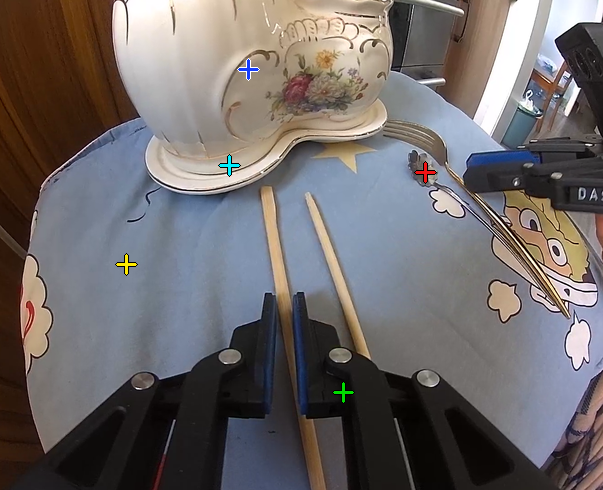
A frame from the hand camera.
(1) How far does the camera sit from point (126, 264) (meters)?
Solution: 0.133 metres.
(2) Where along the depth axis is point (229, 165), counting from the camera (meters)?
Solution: 0.151 metres.
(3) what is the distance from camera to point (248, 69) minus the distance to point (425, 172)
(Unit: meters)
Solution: -0.083 metres.
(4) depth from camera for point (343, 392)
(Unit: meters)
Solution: 0.070 metres.
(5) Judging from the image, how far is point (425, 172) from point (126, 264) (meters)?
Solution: 0.204 metres.
